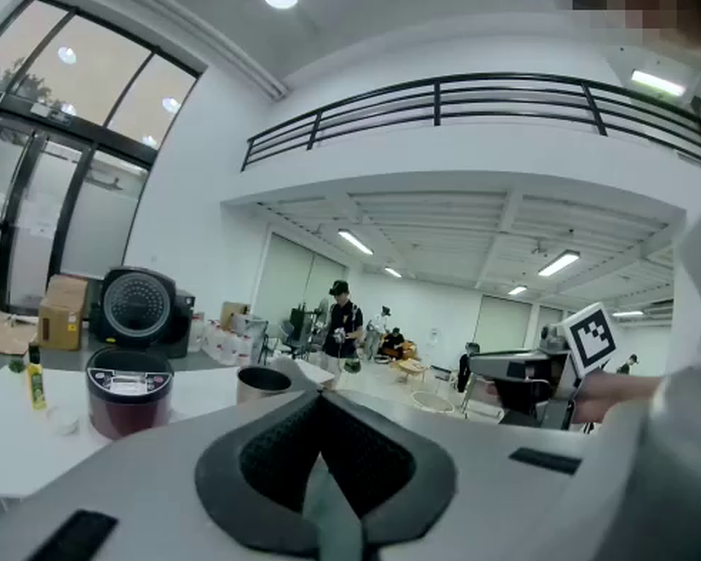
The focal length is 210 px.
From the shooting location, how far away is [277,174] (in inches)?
95.39

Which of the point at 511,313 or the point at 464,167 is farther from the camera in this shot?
the point at 511,313

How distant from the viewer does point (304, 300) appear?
212.79 inches

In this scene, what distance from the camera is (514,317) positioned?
542.5 centimetres

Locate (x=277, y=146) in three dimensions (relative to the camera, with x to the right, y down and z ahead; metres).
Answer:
(-1.066, -2.090, 2.893)

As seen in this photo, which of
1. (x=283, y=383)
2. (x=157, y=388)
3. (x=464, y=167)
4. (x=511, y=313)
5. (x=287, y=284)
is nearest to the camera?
(x=157, y=388)

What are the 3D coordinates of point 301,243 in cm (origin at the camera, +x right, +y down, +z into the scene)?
(-113.4, -88.8, 496.0)

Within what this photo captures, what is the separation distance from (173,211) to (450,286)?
677.7 cm

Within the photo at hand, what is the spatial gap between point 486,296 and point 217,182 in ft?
23.133

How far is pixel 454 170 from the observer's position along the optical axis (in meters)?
1.469

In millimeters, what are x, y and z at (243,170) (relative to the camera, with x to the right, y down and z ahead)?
(-1826, -1962, 3258)

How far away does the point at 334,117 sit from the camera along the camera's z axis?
2.415m

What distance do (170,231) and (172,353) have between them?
5.820 feet

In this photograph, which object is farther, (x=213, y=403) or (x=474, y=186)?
(x=474, y=186)

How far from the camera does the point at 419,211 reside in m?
2.856

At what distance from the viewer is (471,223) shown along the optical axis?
2.749m

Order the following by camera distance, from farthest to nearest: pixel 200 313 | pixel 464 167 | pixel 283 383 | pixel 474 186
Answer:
pixel 200 313 > pixel 474 186 > pixel 464 167 > pixel 283 383

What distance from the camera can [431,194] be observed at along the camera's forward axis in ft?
7.745

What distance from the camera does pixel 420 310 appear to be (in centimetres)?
644.7

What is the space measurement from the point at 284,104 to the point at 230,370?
4.459 metres

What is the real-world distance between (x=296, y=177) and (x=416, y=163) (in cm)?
131.5

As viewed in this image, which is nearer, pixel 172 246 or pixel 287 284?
pixel 172 246

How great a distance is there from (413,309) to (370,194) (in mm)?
4637
